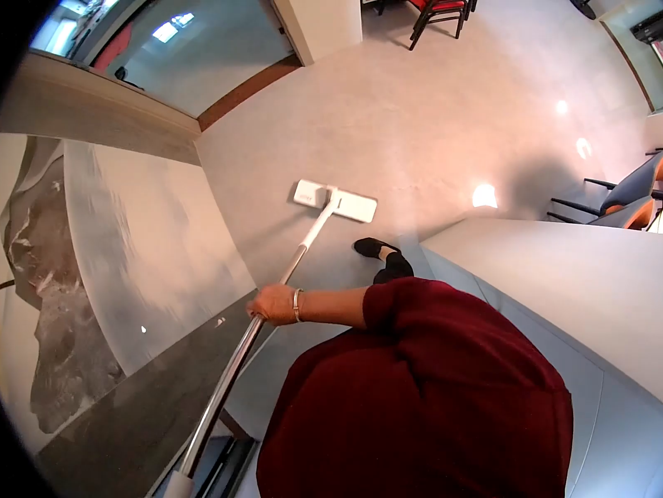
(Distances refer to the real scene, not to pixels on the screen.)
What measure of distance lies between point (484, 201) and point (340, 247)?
2.639 feet

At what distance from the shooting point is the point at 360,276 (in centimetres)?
135.2

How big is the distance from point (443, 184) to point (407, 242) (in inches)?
14.23

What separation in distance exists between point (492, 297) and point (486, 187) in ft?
3.079

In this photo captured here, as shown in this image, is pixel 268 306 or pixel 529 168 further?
pixel 529 168

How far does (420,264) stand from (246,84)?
1.506m

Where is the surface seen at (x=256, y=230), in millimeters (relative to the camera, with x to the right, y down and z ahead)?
(-413, -100, 1360)

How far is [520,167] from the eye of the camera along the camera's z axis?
3.661 ft

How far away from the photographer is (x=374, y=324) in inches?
14.22

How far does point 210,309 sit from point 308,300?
690 millimetres

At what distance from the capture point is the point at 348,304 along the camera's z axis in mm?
391

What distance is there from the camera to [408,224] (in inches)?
48.49

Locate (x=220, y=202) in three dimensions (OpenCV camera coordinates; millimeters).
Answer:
(-654, -267, 1382)

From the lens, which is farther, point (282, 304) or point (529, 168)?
point (529, 168)

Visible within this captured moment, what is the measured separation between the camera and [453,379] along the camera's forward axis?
0.504ft

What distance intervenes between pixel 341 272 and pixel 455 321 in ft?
3.659

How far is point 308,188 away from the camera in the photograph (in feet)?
4.206

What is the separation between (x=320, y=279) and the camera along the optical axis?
4.479 feet

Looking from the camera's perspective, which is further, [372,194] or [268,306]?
[372,194]

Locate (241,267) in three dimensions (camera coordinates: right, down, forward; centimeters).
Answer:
(-48.3, 9.8, 130.4)

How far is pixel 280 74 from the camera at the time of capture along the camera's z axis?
1248mm
